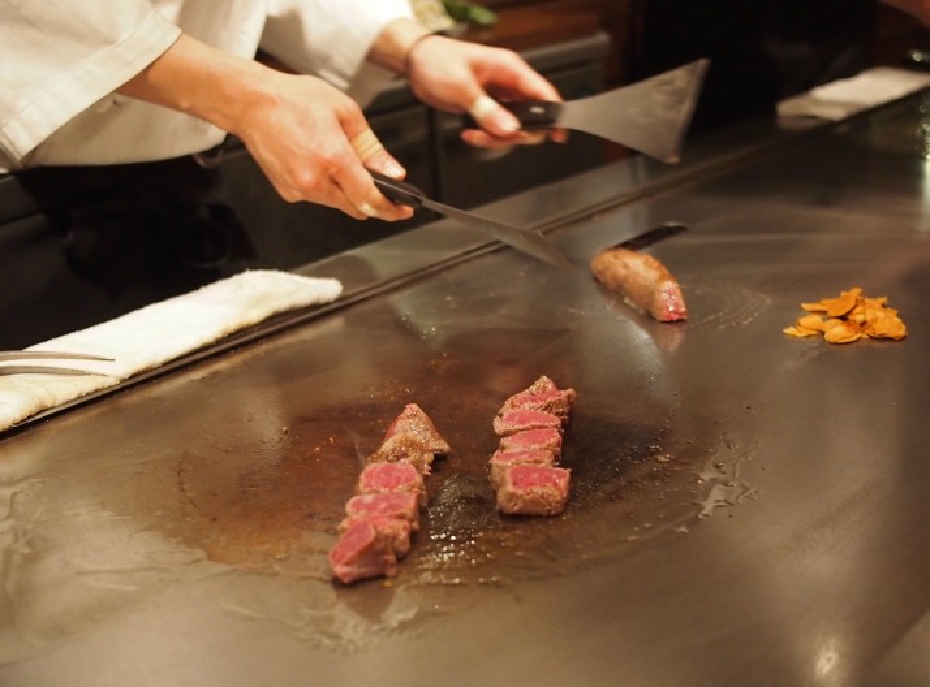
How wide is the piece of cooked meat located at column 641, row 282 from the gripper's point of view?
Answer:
0.05 m.
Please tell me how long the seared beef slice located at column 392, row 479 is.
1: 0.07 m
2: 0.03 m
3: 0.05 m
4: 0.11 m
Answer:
3
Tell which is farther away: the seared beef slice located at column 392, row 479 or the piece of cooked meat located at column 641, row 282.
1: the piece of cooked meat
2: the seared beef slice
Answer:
1
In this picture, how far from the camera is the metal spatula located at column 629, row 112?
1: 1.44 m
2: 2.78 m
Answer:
1
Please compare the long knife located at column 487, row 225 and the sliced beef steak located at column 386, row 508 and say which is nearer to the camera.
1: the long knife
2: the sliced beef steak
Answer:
2
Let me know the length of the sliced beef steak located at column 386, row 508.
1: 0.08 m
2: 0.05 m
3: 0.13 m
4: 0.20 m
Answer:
2
